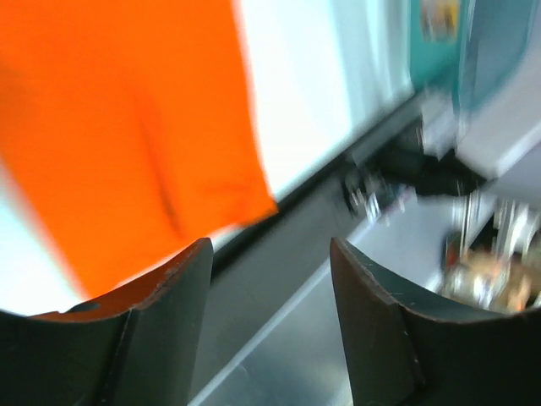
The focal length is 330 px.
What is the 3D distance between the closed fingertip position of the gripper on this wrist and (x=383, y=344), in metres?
0.08

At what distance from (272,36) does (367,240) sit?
0.35 metres

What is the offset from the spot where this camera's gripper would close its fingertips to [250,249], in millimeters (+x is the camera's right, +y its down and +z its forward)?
(-22, 37, 217)

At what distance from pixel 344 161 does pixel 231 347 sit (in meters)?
0.27

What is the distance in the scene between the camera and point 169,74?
248mm

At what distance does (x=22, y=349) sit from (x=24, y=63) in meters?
0.21

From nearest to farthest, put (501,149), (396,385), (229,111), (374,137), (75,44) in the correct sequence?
(396,385), (75,44), (229,111), (501,149), (374,137)

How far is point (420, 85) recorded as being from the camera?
481mm

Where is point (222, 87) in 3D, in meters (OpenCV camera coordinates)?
(-0.041, -0.094, 0.278)

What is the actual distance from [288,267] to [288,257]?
0.01m

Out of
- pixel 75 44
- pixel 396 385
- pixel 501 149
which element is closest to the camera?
pixel 396 385

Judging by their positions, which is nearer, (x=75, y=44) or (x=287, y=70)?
(x=75, y=44)

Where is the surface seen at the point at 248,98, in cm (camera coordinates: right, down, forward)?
(-2.1, -9.3, 30.2)

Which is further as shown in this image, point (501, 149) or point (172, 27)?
point (501, 149)

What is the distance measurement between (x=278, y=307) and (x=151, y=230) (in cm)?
21.9

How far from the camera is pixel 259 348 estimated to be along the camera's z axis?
0.43 meters

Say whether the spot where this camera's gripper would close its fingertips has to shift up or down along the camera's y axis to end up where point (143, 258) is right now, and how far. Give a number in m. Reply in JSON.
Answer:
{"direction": "down", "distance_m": 0.031}

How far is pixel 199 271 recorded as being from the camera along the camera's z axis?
12.6cm

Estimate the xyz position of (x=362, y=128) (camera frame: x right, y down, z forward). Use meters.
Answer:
(0.119, -0.096, 0.439)

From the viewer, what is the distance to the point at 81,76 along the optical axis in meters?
0.21

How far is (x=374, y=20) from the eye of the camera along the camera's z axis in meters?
0.39

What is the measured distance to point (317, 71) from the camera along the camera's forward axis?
353 millimetres

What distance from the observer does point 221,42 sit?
267 mm

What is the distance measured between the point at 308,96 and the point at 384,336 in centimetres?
31.1

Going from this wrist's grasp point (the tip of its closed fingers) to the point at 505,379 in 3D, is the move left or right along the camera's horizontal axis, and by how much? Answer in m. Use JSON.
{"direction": "right", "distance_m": 0.033}

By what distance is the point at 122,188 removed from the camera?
9.73 inches

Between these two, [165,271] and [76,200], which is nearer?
[165,271]
